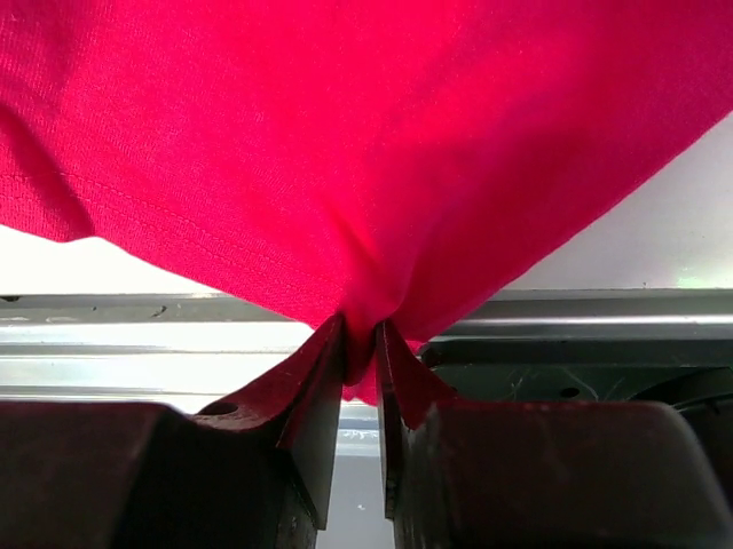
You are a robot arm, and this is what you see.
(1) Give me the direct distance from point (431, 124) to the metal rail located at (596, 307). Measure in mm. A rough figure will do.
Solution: ~81 mm
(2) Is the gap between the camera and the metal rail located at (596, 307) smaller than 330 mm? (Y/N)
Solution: Y
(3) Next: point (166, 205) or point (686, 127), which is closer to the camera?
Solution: point (686, 127)
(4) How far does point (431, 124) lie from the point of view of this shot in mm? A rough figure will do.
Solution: ~103 mm
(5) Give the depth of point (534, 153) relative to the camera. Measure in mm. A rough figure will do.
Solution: ~109 mm
